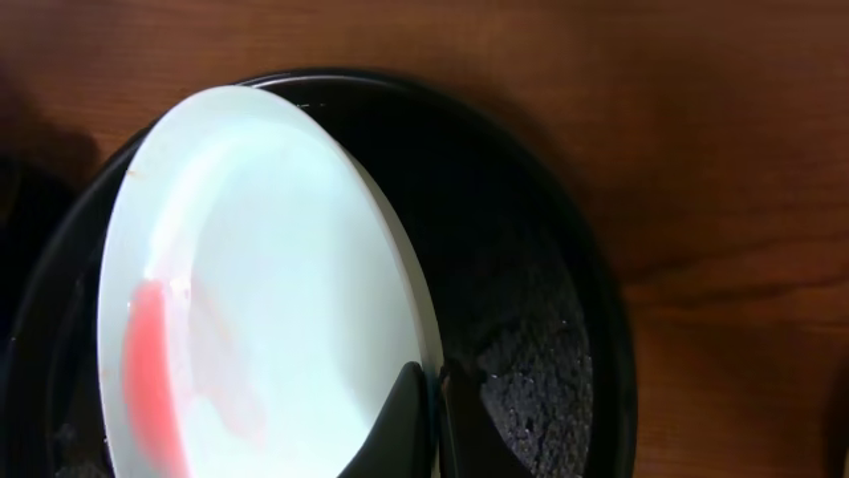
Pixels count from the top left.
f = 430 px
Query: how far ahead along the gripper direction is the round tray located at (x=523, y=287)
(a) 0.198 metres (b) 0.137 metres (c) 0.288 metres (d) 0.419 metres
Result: b
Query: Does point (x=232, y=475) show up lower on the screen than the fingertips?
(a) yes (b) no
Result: a
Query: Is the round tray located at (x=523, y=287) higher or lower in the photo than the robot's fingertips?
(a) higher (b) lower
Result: a
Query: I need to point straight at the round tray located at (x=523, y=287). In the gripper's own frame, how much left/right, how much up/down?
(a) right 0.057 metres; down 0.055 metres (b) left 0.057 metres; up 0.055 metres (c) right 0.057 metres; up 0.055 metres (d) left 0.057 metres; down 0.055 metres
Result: a
